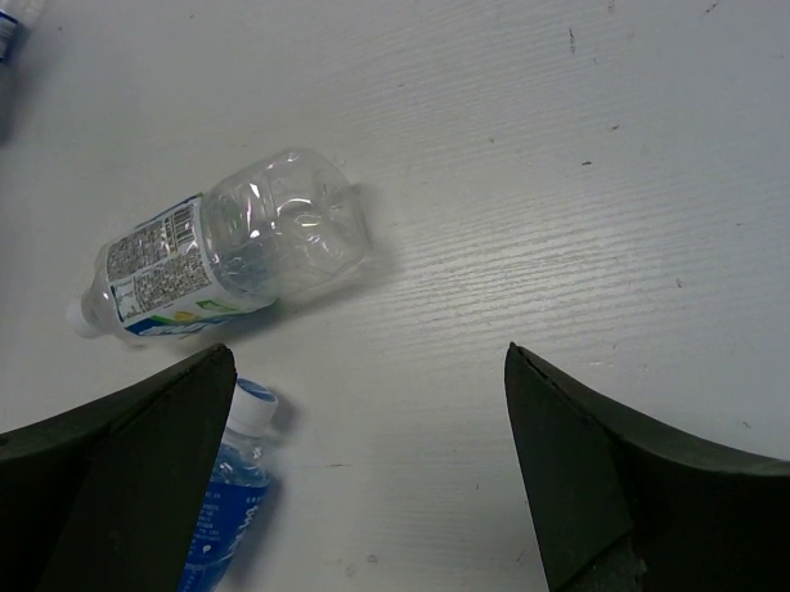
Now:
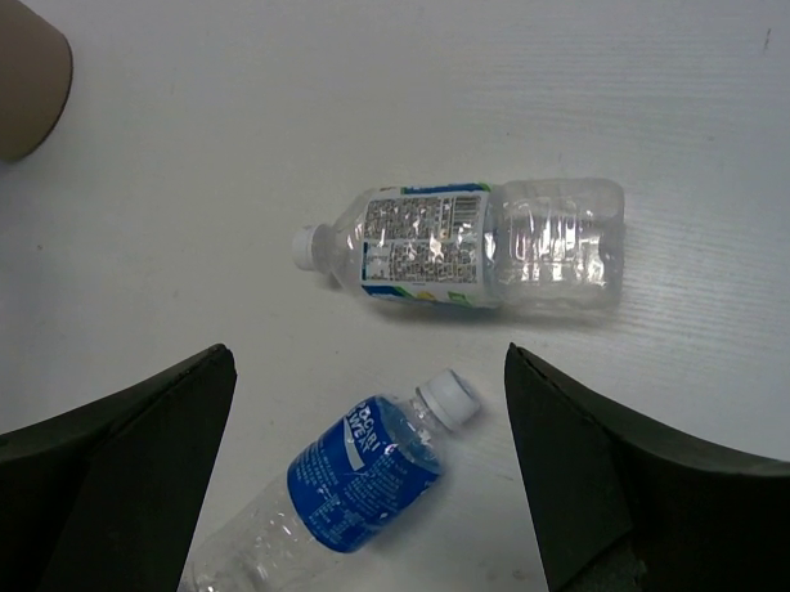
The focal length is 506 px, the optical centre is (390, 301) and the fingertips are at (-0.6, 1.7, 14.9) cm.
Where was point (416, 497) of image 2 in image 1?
[245, 517]
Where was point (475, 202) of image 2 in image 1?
[189, 210]
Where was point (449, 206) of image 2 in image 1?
[170, 223]
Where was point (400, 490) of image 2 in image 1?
[217, 516]
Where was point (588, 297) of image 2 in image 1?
[320, 259]
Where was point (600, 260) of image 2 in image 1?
[311, 220]
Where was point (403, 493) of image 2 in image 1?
[223, 518]
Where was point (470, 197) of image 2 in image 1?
[185, 208]
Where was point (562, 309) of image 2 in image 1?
[320, 281]
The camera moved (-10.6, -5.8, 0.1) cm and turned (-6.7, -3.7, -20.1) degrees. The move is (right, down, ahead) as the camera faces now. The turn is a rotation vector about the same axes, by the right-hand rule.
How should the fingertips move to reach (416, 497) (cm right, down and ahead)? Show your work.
Match in image 1: (245, 517)
Lens distortion: small
Corrected for the turn = (245, 517) rotated by (6.7, 3.7, 20.1) degrees = (232, 395)
Parallax in x = 232 - 416 = -184 px
Pixels from centre = 232 - 390 = -158 px
Depth = (focal length * move right - pixels from centre * move ahead) / parallax = (506 * (-10.6) - (-158) * 0.1) / (-184) = (-5363.6 - (-15.8)) / (-184) = -5347.8 / (-184) = 29.1 cm
Right of the camera = (x - centre x) * depth / focal length = (416 - 390) * 29.1 / 506 = 1.5 cm
Down from the camera = (y - centre y) * depth / focal length = (497 - 301) * 29.1 / 506 = 11.3 cm
From the fingertips = (right, down, depth) - fingertips = (1.5, 11.3, 29.1) - (-0.6, 1.7, 14.9) = (2.1, 9.6, 14.2) cm
Between the fingers? no
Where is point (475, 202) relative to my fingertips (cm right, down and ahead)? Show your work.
Match in image 1: (189, 210)
Lens distortion: small
Corrected for the turn = (189, 210) rotated by (6.7, 3.7, 20.1) degrees = (273, 91)
Parallax in x = 273 - 475 = -202 px
Pixels from centre = 273 - 390 = -117 px
Depth = (focal length * move right - pixels from centre * move ahead) / parallax = (506 * (-10.6) - (-117) * 0.1) / (-202) = (-5363.6 - (-11.7)) / (-202) = -5351.9 / (-202) = 26.5 cm
Right of the camera = (x - centre x) * depth / focal length = (475 - 390) * 26.5 / 506 = 4.5 cm
Down from the camera = (y - centre y) * depth / focal length = (202 - 301) * 26.5 / 506 = -5.2 cm
From the fingertips = (right, down, depth) - fingertips = (4.5, -5.2, 26.5) - (-0.6, 1.7, 14.9) = (5.1, -6.9, 11.6) cm
Between the fingers? no
